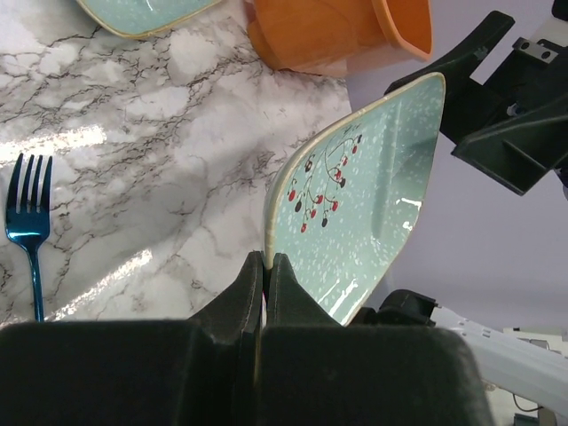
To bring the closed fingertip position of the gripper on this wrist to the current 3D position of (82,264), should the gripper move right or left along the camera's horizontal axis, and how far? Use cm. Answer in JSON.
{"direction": "left", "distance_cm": 13.9}

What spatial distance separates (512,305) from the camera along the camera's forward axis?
710 millimetres

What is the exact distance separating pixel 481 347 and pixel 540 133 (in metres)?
0.28

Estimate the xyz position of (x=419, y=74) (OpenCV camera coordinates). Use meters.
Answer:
(0.104, -0.113, 0.271)

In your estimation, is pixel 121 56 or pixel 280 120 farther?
pixel 280 120

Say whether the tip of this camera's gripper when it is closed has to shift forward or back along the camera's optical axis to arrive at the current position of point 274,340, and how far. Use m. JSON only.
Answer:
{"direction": "back", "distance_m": 0.116}

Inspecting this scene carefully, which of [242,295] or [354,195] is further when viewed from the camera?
[354,195]

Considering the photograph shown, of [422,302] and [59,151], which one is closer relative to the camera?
[59,151]

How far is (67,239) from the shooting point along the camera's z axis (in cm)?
23.9

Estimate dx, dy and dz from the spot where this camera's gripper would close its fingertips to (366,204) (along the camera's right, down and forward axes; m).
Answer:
(0.061, -0.027, 0.088)

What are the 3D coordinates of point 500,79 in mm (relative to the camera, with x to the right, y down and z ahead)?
(183, -118, 295)

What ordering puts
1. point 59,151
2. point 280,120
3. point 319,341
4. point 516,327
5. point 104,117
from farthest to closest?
1. point 516,327
2. point 280,120
3. point 104,117
4. point 59,151
5. point 319,341

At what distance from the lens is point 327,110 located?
0.59 metres

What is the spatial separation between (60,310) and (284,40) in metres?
0.35

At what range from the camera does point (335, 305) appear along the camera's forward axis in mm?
218

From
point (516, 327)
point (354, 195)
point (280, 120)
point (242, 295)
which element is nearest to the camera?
point (242, 295)

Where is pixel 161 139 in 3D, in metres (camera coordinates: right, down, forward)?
(-0.111, -0.069, 0.310)

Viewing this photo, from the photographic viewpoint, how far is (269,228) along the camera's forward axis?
5.18 inches

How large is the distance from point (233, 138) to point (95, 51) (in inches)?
6.24

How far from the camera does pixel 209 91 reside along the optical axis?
1.186 ft

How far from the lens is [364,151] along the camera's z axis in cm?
20.6

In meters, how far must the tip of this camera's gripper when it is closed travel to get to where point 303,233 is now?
0.03

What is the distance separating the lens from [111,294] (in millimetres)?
263

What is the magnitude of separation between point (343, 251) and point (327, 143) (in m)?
0.09

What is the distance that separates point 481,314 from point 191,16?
778mm

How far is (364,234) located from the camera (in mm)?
250

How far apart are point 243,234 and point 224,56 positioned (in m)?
0.20
